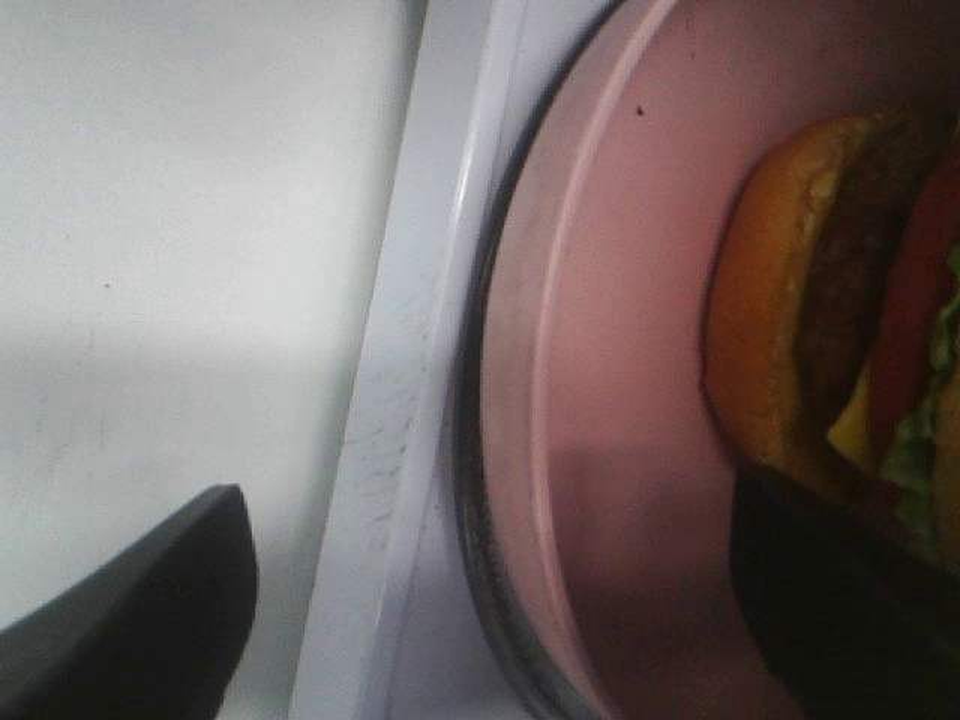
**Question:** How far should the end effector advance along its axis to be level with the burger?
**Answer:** 4.8 cm

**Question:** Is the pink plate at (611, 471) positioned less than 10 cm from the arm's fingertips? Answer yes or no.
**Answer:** yes

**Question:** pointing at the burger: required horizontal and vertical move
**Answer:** right: 7.8 cm, up: 0.2 cm

